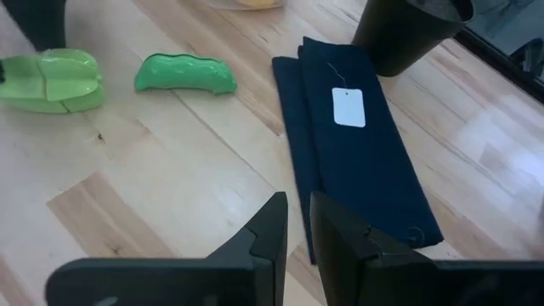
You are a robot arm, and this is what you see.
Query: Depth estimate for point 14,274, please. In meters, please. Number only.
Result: 0.171
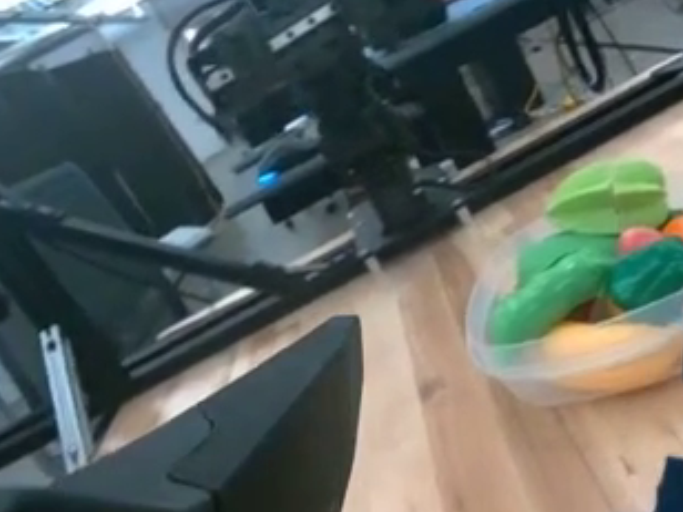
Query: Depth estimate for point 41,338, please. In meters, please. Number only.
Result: 0.798
